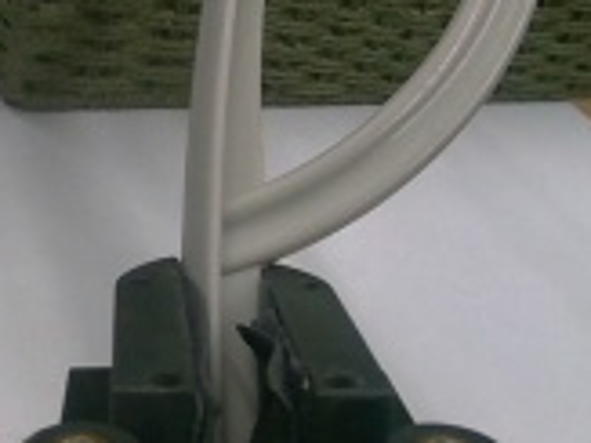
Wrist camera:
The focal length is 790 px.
hey which is further back, the surface at x=407, y=38 or the surface at x=230, y=237
surface at x=407, y=38
hey which is further back, the surface at x=560, y=317 or the surface at x=262, y=237
surface at x=560, y=317
hey which is further back, the surface at x=513, y=339 or the surface at x=226, y=205
surface at x=513, y=339
What distance is the surface at x=270, y=205 from the camera at, in metres? Just the number.
0.094
Measure the straight-line distance from the surface at x=230, y=237 to the surface at x=407, y=38. In metres, please. Just the number.
0.310
